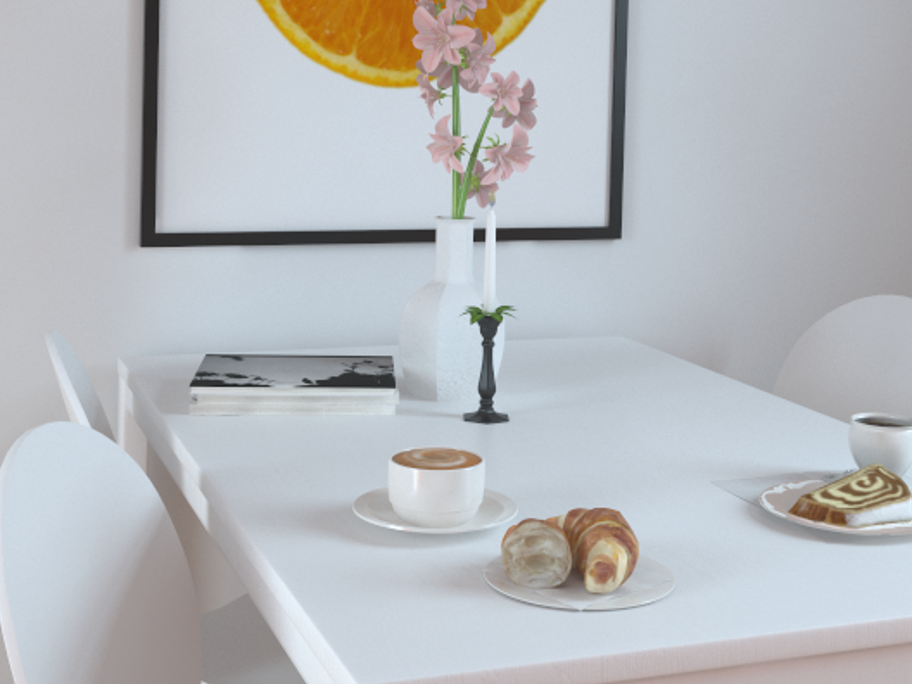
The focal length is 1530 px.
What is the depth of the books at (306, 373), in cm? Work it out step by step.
Edge pixels: (194, 374), (395, 376)
Actual span ≈ 26.4 cm
Span in the image = √((395 − 194)² + (376 − 374)²) = 201 px
Distance from the camera = focal length × actual span ÷ span in the image = 1530 × 26.4 ÷ 201 = 201.0 cm
